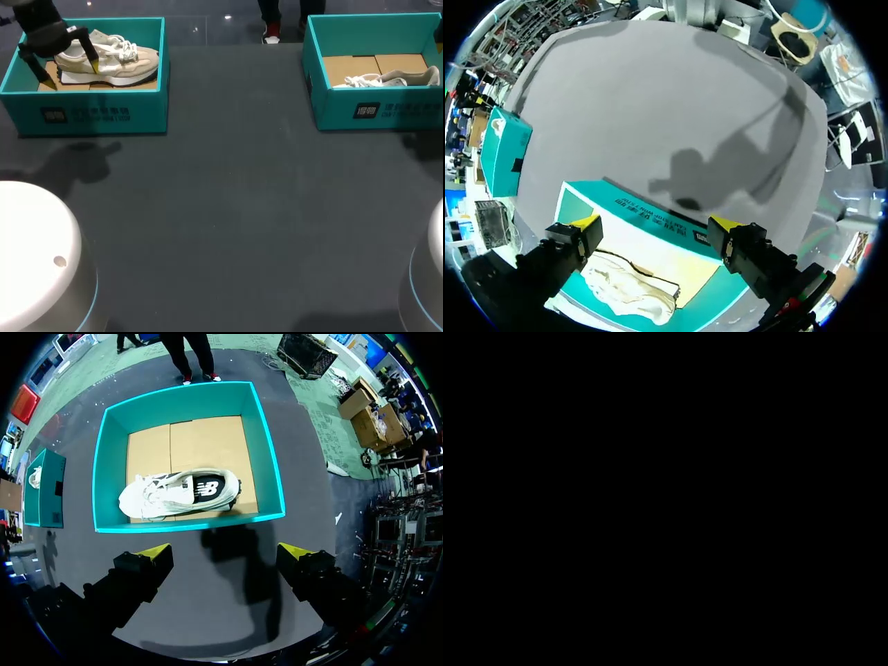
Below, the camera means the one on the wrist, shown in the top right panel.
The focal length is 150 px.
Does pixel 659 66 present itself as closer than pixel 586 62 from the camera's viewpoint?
Yes

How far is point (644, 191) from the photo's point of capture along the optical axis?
32.7 cm

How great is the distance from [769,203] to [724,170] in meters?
0.158

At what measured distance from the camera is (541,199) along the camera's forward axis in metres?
0.363

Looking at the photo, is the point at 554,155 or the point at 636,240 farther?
the point at 554,155

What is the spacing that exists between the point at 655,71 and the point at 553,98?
384 mm

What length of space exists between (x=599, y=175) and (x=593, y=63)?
15.32 inches

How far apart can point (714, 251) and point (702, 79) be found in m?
0.393

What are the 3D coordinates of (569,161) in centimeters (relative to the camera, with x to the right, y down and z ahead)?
(-25.9, -1.0, 35.6)

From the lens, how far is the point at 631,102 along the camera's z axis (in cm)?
34.7

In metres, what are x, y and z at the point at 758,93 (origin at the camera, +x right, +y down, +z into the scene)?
(0.275, -0.203, 0.310)

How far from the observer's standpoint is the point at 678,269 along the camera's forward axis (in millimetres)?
299

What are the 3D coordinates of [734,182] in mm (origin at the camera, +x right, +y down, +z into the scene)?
(168, 40, 306)

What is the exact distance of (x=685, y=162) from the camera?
32.2cm

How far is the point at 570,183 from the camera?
209mm

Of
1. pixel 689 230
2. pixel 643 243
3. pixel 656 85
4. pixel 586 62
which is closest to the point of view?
pixel 689 230

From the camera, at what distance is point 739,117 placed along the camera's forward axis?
0.314 metres

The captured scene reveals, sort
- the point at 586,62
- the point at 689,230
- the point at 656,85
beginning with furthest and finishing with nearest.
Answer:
1. the point at 586,62
2. the point at 656,85
3. the point at 689,230

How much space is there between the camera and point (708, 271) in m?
0.290

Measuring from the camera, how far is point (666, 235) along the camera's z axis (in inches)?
7.81

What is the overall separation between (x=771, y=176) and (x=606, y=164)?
0.416 m

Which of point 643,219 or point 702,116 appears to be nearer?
point 643,219

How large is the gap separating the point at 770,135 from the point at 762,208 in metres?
0.188
